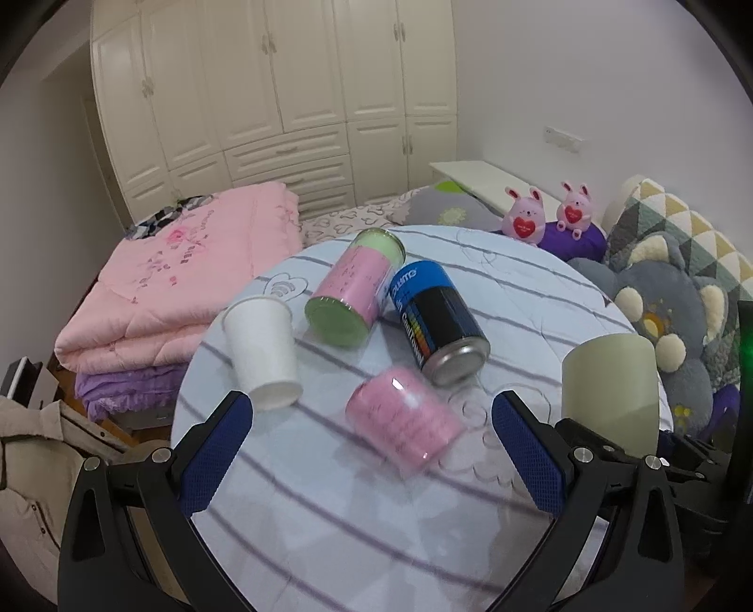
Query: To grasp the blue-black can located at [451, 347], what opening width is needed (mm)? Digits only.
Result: 59
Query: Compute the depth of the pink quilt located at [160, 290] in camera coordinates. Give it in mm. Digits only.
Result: 671
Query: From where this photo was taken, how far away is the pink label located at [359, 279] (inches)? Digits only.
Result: 10.8
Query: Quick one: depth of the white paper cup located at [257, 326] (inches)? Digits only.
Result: 9.4
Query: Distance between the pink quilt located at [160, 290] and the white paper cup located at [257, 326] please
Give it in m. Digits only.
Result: 0.666
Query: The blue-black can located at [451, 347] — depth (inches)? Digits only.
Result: 8.5
